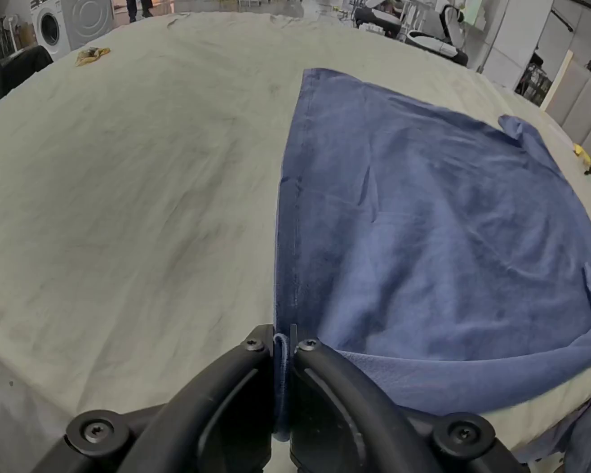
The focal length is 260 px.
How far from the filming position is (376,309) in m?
0.17

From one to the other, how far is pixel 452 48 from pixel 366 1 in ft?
5.88

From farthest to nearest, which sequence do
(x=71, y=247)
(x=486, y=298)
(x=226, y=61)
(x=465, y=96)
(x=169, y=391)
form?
(x=465, y=96), (x=226, y=61), (x=486, y=298), (x=71, y=247), (x=169, y=391)

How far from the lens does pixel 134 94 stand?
28.9 cm

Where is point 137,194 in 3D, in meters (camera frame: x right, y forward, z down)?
(-0.139, 0.195, -0.036)

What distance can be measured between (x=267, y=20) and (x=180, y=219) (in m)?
0.81

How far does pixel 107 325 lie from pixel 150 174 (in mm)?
140

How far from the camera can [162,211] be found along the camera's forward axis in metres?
0.19

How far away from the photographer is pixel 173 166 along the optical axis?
218 mm

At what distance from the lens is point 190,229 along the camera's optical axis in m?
0.18

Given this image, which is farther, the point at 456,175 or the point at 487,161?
the point at 487,161

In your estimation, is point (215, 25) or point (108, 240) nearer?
point (108, 240)

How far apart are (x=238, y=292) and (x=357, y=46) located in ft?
2.31

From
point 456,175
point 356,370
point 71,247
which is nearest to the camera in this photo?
point 356,370

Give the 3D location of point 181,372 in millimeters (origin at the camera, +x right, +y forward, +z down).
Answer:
(-66, 130, 82)

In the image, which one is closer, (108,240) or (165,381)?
(165,381)

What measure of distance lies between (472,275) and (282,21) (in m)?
0.88

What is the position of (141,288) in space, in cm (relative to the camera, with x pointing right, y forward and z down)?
(-10.5, 15.3, 3.8)

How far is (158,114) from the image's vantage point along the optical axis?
0.26 meters

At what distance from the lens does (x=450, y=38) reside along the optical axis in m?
1.91

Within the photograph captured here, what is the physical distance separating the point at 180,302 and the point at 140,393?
6.6 centimetres

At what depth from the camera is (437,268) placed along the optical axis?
0.640 ft

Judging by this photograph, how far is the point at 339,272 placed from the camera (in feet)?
0.60
